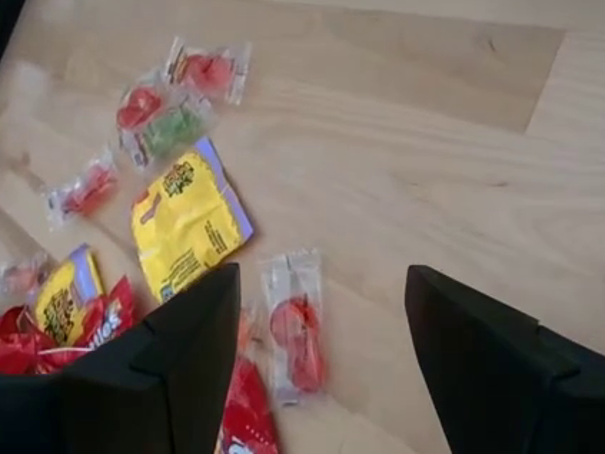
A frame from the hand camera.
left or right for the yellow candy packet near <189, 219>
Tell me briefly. It's left for the yellow candy packet near <189, 219>.
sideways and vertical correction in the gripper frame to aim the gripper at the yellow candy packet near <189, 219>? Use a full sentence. Move the gripper 6.6 centimeters to the left and 5.4 centimeters down.
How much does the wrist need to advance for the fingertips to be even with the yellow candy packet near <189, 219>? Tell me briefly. 16.1 centimeters from the fingertips.
